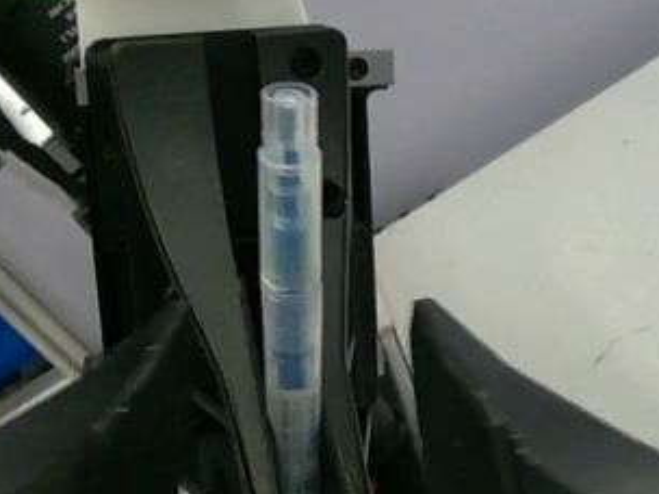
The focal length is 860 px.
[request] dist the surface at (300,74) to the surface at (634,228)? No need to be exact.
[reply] about 465 millimeters
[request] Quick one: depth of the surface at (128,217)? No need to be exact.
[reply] about 193 millimeters
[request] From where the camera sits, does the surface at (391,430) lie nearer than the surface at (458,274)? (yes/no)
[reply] yes
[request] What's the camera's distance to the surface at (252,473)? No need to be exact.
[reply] about 159 millimeters
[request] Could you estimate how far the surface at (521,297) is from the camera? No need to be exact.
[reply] about 620 millimeters
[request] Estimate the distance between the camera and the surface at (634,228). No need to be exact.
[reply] about 607 millimeters
